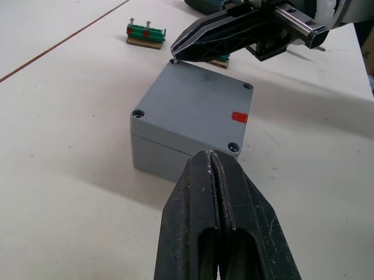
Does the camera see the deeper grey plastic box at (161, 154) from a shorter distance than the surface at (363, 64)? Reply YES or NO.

YES.

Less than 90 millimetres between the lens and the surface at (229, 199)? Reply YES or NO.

YES.

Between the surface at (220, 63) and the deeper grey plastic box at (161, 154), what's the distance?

About 18.1 centimetres.

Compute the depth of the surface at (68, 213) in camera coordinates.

About 14.6 centimetres.

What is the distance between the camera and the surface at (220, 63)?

About 28.9 centimetres.

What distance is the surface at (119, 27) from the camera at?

About 30.4 centimetres.

